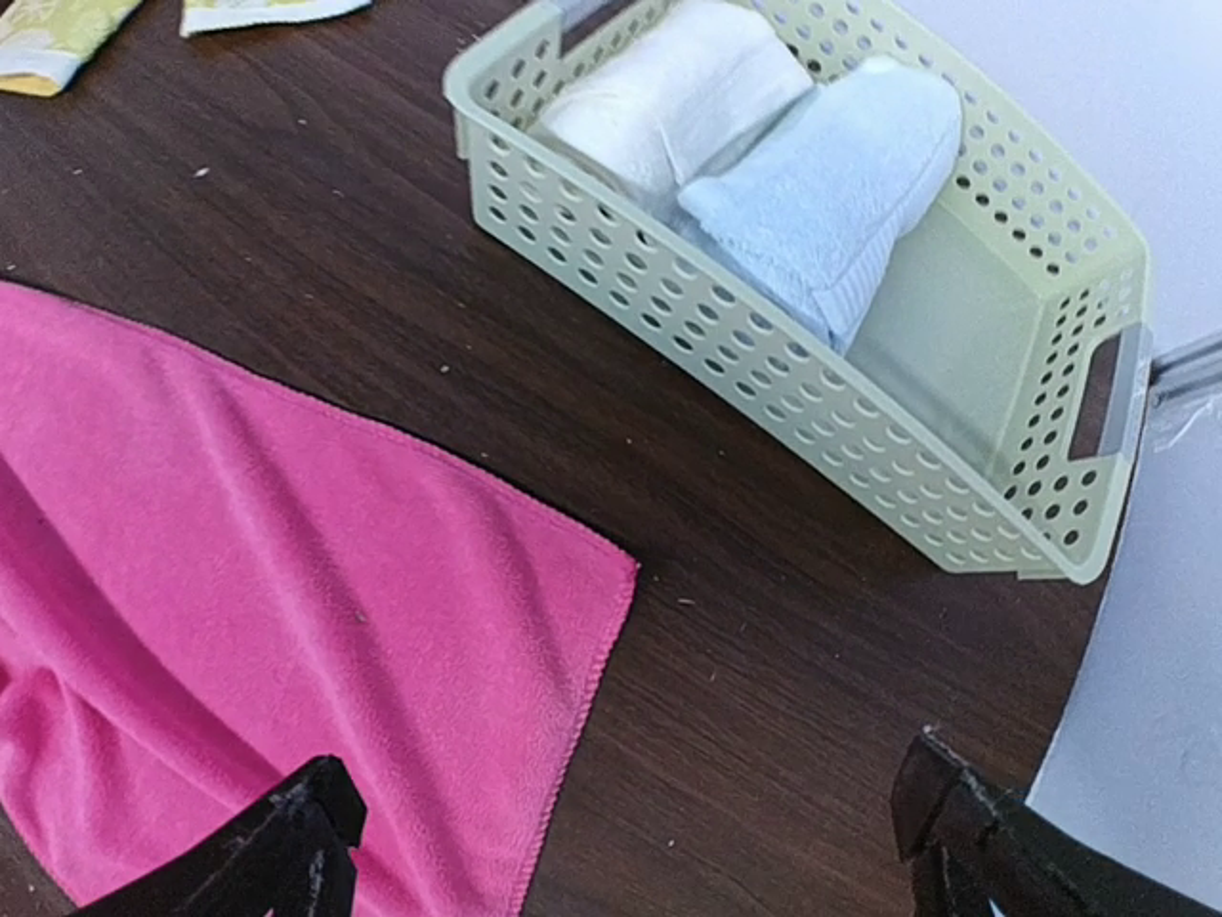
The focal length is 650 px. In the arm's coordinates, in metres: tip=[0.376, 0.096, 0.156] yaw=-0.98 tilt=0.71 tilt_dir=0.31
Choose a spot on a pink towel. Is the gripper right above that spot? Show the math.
Pink towel: at (256, 581)
Going straight down, the gripper lands at: (542, 702)
Error right in the image ≈ -0.109 m
Error up in the image ≈ 0.040 m
Image right, in the arm's axes = (cos(yaw), sin(yaw)) = (cos(-0.98), sin(-0.98)) = (0.557, -0.830)
Image up, in the arm's axes = (-sin(yaw), cos(yaw)) = (0.830, 0.557)
Move = error right · image right + error up · image up = -0.109 · (0.557, -0.830) + 0.040 · (0.830, 0.557) = (-0.028, 0.113) m
Target = tip + move = (0.376, 0.096) + (-0.028, 0.113) = (0.348, 0.209) m
Distance to move = √((-0.028)² + 0.113²) = 0.116 m
Lined up (within 0.02 m)? 0.116 ≥ 0.02, so no
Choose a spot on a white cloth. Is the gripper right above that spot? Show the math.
White cloth: at (707, 81)
Going straight down, the gripper lands at: (542, 702)
Error right in the image ≈ 0.054 m
Error up in the image ≈ 0.239 m
Image right, in the arm's axes = (cos(yaw), sin(yaw)) = (cos(-0.98), sin(-0.98)) = (0.557, -0.830)
Image up, in the arm's axes = (-sin(yaw), cos(yaw)) = (0.830, 0.557)
Move = error right · image right + error up · image up = 0.054 · (0.557, -0.830) + 0.239 · (0.830, 0.557) = (0.228, 0.088) m
Target = tip + move = (0.376, 0.096) + (0.228, 0.088) = (0.604, 0.184) m
Distance to move = √(0.228² + 0.088²) = 0.244 m
Lined up (within 0.02 m)? 0.244 ≥ 0.02, so no
